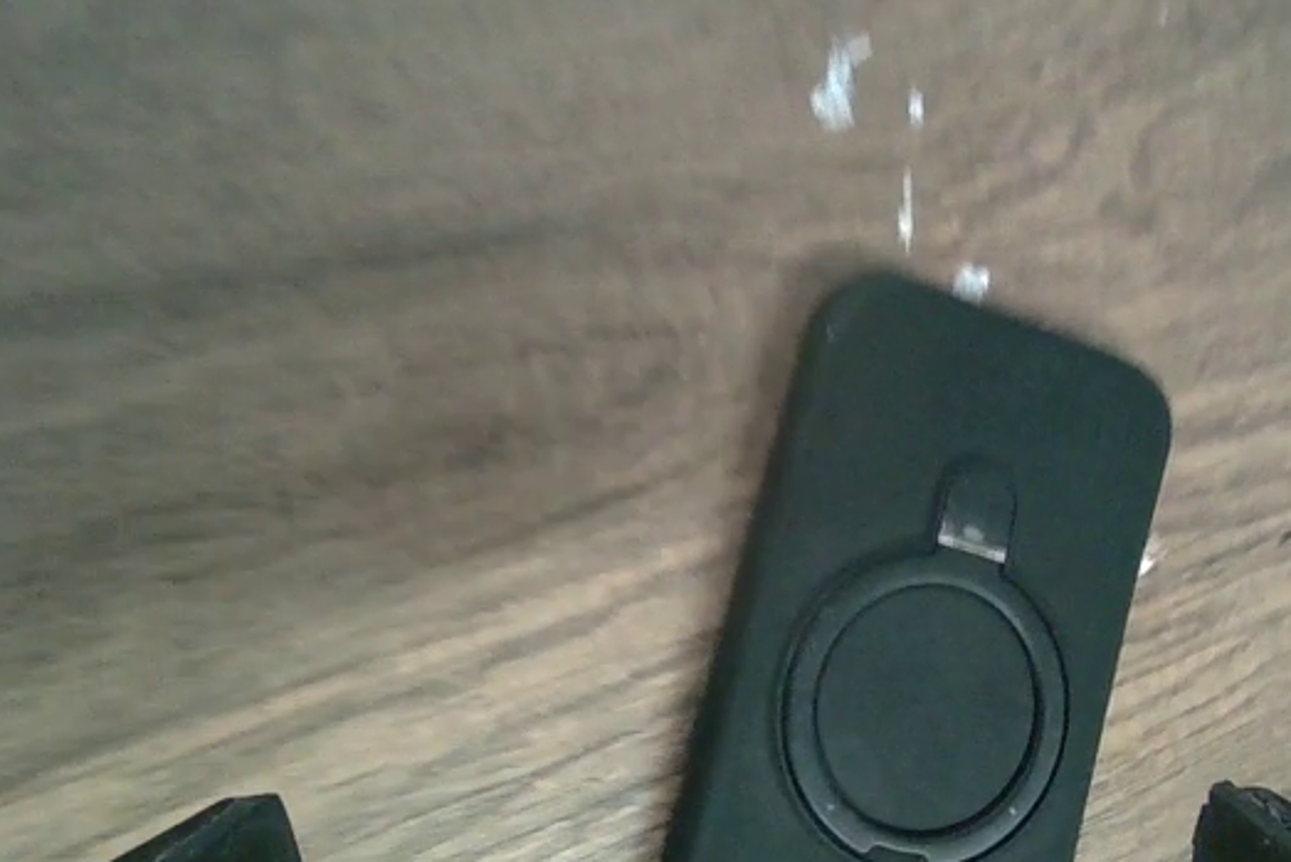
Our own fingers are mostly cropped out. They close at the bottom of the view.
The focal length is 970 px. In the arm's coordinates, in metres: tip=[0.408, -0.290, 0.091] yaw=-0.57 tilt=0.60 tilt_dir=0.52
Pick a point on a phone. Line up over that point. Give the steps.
Phone: pixel (867, 853)
Spot straight below the gripper: (614, 736)
Gap right in the image ≈ 0.043 m
Gap up in the image ≈ -0.021 m
Image right, in the arm's axes = (cos(yaw), sin(yaw)) = (cos(-0.57), sin(-0.57)) = (0.842, -0.540)
Image up, in the arm's axes = (-sin(yaw), cos(yaw)) = (0.540, 0.842)
Move = gap right * image right + gap up * image up = 0.043 * (0.842, -0.540) + (-0.021) * (0.540, 0.842) = (0.025, -0.041) m
Goal = tip + move = (0.408, -0.290) + (0.025, -0.041) = (0.433, -0.331) m
Distance to move = sqrt(0.025^2 + (-0.041)^2) = 0.048 m
Lined up already (within 0.02 m)? 0.048 >= 0.02, so no
